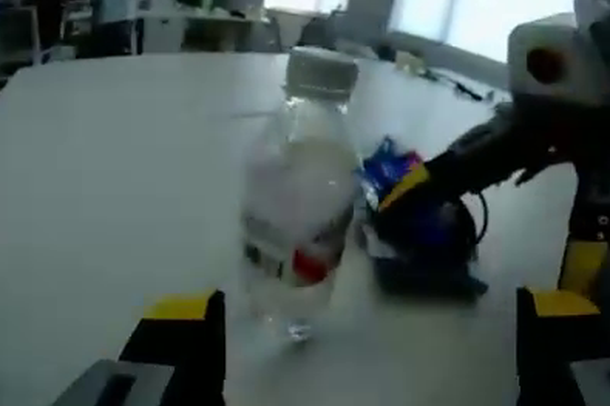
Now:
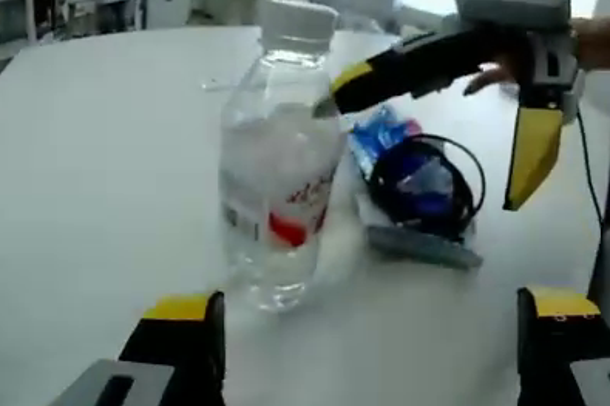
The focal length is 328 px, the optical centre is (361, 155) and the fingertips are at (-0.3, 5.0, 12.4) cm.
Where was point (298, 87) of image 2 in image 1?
[321, 132]
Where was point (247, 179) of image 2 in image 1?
[272, 218]
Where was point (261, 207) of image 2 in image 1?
[286, 246]
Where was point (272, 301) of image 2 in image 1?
[287, 333]
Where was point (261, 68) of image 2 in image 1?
[285, 113]
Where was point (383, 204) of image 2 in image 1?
[389, 235]
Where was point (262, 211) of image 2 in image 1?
[287, 250]
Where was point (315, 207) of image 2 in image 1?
[332, 244]
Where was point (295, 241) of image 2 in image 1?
[315, 278]
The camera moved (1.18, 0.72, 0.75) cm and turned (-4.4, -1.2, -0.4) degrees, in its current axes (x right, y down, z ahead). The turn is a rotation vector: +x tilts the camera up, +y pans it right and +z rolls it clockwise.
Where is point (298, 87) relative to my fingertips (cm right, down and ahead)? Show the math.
Same point in image 1: (321, 132)
Lens distortion: small
Without the rotation = (321, 132) rotated by (4.4, 1.2, 0.4) degrees = (328, 106)
Disparity in x = 328 - 298 = 30 px
Pixels from centre = 328 - 361 = -33 px
Depth = (focal length · move right - pixels from centre · move ahead) / disparity = (328 · 1.18 - (-33) · 0.75) / 30 = (387.04 - (-24.75)) / 30 = 411.79 / 30 = 13.7 cm
Right of the camera = (x - centre x) · depth / focal length = (298 - 361) · 13.7 / 328 = -2.6 cm
Down from the camera = (y - centre y) · depth / focal length = (87 - 155) · 13.7 / 328 = -2.8 cm
From the fingertips = (right, down, depth) - fingertips = (-2.6, -2.8, 13.7) - (-0.3, 5.0, 12.4) = (-2.3, -7.8, 1.3) cm
Would closing now pinch that exact spot? no
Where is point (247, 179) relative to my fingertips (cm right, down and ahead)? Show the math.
Same point in image 1: (272, 218)
Lens distortion: small
Without the rotation = (272, 218) rotated by (4.4, 1.2, 0.4) degrees = (280, 191)
Disparity in x = 280 - 247 = 33 px
Pixels from centre = 280 - 361 = -81 px
Depth = (focal length · move right - pixels from centre · move ahead) / disparity = (328 · 1.18 - (-81) · 0.75) / 33 = (387.04 - (-60.75)) / 33 = 447.79 / 33 = 13.6 cm
Right of the camera ≈ -4.9 cm
Down from the camera ≈ 1.0 cm
From the fingertips = (right, down, depth) - fingertips = (-4.9, 1.0, 13.6) - (-0.3, 5.0, 12.4) = (-4.6, -4.0, 1.2) cm
Would closing now pinch that exact spot? no
